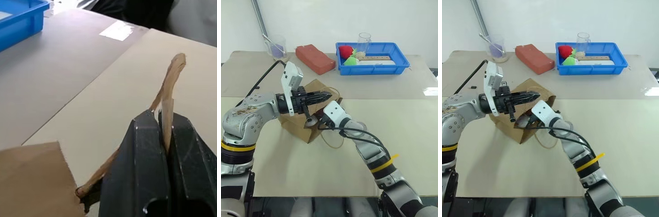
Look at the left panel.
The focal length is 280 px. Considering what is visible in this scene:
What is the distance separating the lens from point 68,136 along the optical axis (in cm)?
35.8

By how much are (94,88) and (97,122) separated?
86mm

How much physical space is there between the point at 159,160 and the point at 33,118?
1.103ft

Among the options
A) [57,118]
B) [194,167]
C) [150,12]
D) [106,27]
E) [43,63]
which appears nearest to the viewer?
[194,167]

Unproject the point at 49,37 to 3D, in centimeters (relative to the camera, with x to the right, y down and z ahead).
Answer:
(-12.3, -14.8, 59.2)

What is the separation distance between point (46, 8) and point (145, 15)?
450 millimetres

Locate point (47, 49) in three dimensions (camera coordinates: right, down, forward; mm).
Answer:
(-118, -115, 549)

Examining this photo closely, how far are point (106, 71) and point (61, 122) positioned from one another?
161 mm

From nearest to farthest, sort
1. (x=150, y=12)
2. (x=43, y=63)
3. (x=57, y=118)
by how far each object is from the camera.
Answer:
(x=57, y=118) → (x=43, y=63) → (x=150, y=12)

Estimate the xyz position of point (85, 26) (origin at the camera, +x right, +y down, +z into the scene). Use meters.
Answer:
(-0.055, -0.195, 0.668)

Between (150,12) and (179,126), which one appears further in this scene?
(150,12)

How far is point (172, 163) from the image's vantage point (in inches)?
2.63

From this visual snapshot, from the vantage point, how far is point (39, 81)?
455 millimetres

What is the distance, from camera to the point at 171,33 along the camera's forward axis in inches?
36.84

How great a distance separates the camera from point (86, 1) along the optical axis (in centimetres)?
146.0

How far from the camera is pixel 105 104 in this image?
1.387 ft

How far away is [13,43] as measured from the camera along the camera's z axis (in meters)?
0.542

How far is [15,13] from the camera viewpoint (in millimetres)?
617

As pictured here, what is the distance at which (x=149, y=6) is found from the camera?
915 mm

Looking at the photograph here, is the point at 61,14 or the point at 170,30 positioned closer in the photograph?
the point at 61,14

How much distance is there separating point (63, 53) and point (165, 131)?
1.603 ft

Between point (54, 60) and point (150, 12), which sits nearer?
point (54, 60)
